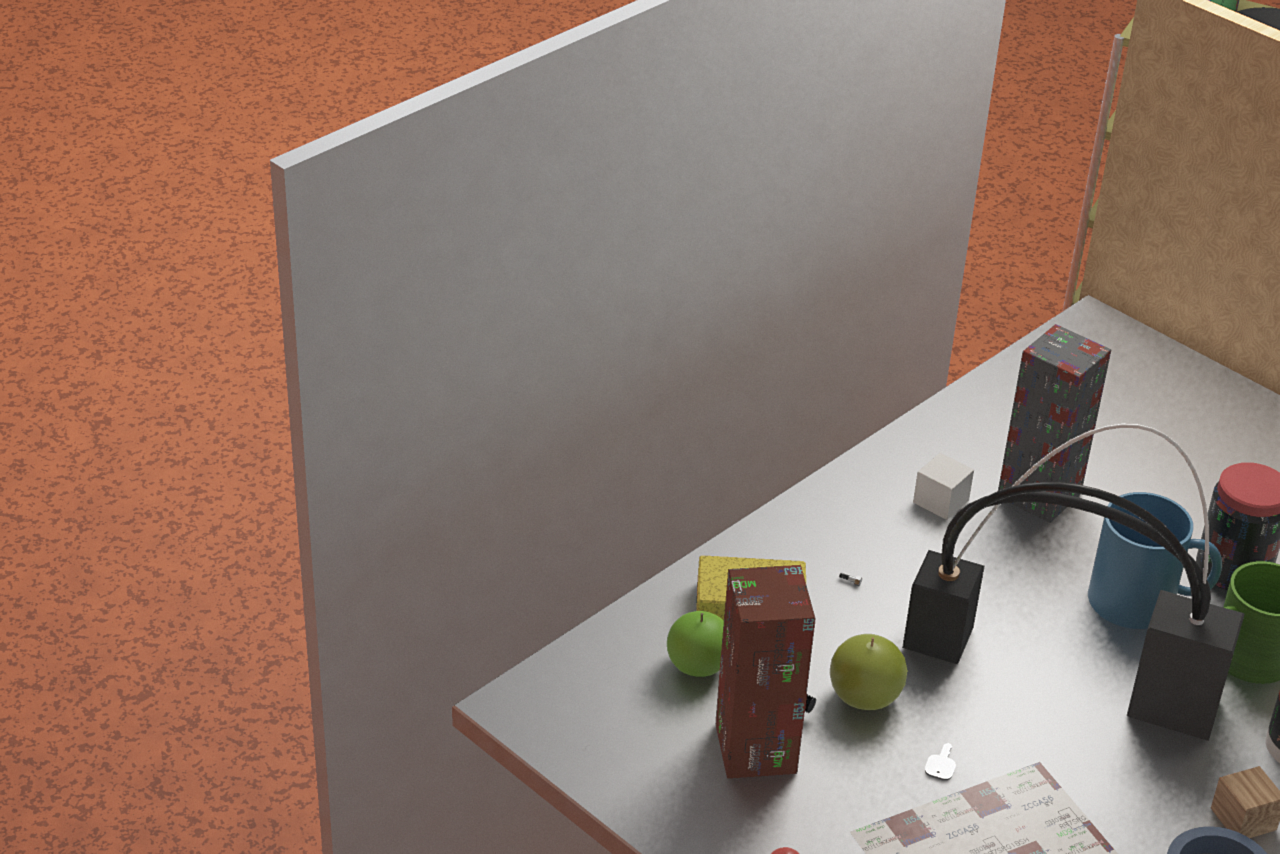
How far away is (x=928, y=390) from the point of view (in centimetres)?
297.9

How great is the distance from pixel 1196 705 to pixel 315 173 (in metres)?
0.963

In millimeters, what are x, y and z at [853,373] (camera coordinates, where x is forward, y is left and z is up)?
(2811, -269, 68)

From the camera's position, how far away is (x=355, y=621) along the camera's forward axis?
7.548ft

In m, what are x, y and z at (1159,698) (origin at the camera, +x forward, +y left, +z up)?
(2.132, -0.497, -0.260)

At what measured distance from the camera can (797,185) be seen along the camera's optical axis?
2.516m

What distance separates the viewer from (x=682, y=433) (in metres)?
2.586

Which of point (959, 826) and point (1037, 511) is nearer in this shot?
point (959, 826)

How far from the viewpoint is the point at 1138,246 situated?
2.641m

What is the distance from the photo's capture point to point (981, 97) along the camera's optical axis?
2720 millimetres

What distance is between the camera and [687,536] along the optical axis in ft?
8.870

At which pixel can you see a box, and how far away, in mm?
[764, 670], 1996 mm

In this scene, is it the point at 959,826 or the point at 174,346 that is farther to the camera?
the point at 174,346

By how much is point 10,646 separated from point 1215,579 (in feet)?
5.857

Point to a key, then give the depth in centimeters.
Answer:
(941, 765), 209.8 centimeters

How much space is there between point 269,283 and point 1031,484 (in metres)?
2.217

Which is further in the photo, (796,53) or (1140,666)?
(796,53)

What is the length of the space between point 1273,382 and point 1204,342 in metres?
0.096

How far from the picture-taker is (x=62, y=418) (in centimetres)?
363.6
